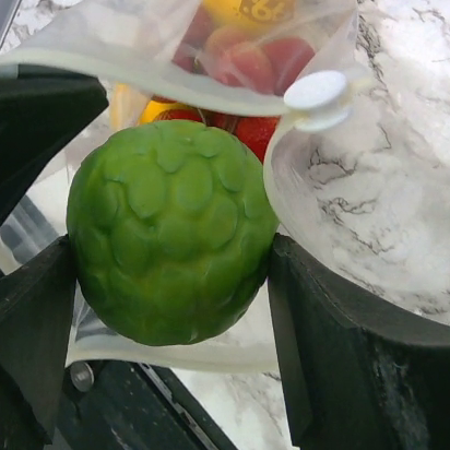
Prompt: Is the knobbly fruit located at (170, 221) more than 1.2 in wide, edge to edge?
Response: yes

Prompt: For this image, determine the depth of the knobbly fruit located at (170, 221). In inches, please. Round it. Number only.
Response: 5

